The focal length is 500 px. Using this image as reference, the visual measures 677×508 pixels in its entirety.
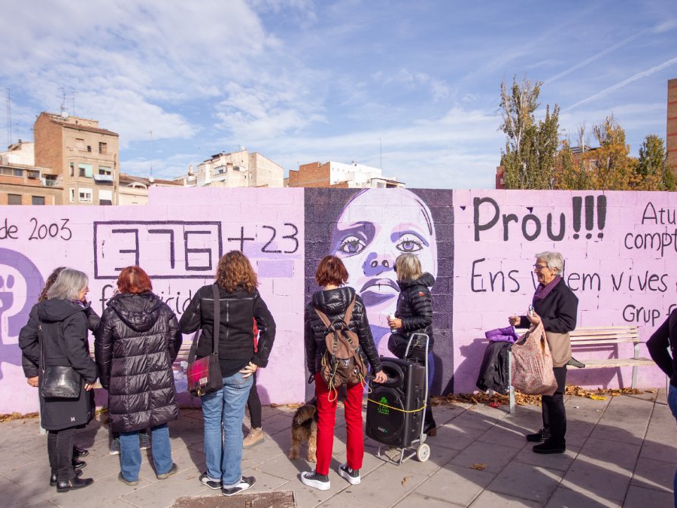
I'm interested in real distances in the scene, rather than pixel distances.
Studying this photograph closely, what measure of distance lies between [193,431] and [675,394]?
438 cm

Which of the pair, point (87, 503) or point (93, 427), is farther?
point (93, 427)

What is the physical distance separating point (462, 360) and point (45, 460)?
4.74 metres

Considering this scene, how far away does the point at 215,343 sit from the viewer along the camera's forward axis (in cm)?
377

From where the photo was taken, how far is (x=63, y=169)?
220 ft

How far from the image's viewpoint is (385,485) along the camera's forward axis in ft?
13.2

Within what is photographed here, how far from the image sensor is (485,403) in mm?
6210

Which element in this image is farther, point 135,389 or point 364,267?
point 364,267

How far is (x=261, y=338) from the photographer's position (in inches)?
155

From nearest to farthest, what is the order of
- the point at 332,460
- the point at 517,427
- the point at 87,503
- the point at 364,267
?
the point at 87,503 < the point at 332,460 < the point at 517,427 < the point at 364,267

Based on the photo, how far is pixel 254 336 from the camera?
401 cm

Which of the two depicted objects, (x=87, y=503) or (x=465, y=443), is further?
(x=465, y=443)

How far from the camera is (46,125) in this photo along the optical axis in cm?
6982

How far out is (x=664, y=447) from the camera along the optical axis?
4760 mm

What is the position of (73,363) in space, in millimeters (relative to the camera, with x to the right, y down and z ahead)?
(-2029, 835, 3837)

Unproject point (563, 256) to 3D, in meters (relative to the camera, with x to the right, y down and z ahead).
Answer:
(2.98, 0.03, 6.73)

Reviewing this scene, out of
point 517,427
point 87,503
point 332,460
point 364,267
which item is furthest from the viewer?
point 364,267

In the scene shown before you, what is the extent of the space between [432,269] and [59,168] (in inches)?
2890

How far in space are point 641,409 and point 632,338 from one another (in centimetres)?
106

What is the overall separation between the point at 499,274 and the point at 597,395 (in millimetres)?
1956

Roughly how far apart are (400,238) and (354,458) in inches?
125

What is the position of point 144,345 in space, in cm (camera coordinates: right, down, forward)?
(-149, 70, 386)

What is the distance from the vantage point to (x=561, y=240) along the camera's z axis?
6.72m
